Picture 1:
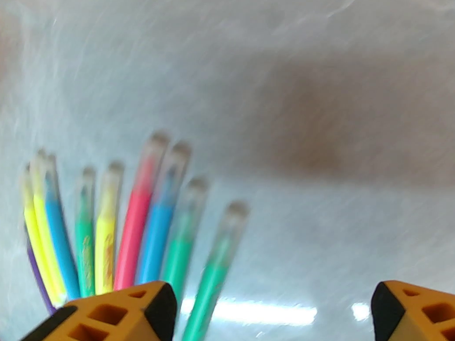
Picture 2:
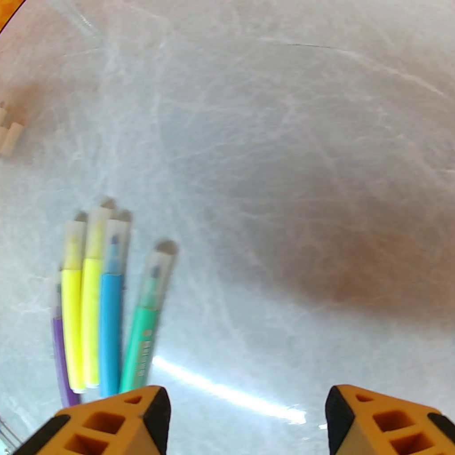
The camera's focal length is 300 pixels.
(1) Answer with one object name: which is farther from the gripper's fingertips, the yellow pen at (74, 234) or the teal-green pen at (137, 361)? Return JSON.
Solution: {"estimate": "yellow pen"}
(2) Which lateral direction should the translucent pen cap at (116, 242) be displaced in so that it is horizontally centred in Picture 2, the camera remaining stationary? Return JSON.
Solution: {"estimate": "right"}
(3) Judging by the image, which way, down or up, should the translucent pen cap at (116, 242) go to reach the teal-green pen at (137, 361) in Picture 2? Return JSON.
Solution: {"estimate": "down"}
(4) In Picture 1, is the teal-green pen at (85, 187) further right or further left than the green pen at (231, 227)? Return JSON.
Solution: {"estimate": "left"}
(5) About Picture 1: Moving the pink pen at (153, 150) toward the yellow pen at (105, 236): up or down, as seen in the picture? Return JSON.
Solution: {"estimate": "down"}
